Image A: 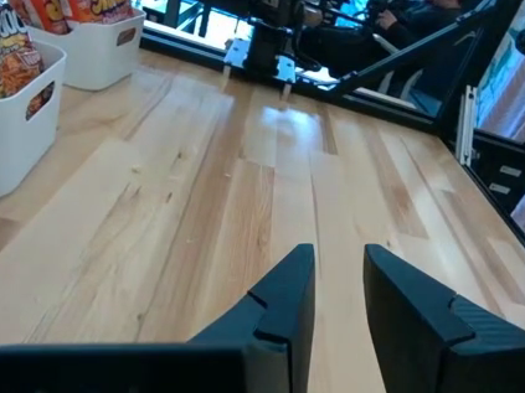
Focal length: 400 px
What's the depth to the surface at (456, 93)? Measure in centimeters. 72.1 centimetres or so.
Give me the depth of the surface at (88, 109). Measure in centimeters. Its depth is about 46.8 centimetres.
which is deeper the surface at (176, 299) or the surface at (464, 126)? The surface at (464, 126) is deeper.
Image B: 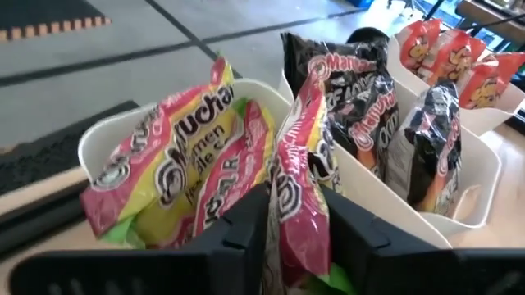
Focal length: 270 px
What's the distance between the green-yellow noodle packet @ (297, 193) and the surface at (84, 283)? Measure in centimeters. My estimate is 5.3 centimetres.
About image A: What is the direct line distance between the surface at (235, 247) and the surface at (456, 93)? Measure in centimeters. 59.4 centimetres or so.
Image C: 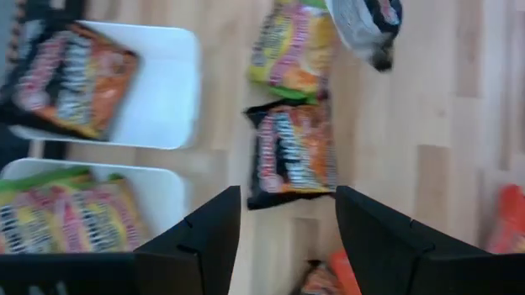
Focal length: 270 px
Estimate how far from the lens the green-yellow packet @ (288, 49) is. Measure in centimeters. It's about 36.4 centimetres away.
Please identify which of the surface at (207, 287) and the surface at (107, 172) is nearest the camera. The nearer one is the surface at (207, 287).
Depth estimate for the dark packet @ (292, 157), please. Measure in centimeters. It's about 33.9 centimetres away.
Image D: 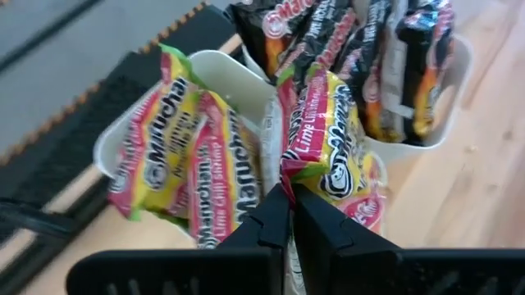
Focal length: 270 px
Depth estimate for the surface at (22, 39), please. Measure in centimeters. Around 133.5 centimetres.
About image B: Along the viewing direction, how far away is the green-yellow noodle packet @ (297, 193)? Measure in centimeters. Somewhere near 7.6 centimetres.
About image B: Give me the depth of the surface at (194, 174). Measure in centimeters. 13.3 centimetres.
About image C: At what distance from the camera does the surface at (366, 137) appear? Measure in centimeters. Estimated at 38.5 centimetres.
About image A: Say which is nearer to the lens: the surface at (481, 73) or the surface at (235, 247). It's the surface at (235, 247).
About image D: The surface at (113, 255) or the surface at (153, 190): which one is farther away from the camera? the surface at (153, 190)
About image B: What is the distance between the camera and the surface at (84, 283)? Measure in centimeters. The camera is 3.6 centimetres from the surface at (84, 283).
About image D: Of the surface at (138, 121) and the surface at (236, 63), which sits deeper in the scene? The surface at (236, 63), by depth.
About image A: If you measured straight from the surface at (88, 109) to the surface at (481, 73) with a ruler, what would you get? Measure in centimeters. That's roughly 64.7 centimetres.
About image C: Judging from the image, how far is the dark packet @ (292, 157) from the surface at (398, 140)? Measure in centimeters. 16.4 centimetres
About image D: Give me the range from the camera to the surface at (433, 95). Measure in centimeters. That's 21.2 centimetres.
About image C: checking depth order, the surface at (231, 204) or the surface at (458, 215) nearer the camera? The surface at (231, 204) is in front.
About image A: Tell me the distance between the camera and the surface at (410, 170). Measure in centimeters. The camera is 58.0 centimetres from the surface at (410, 170).
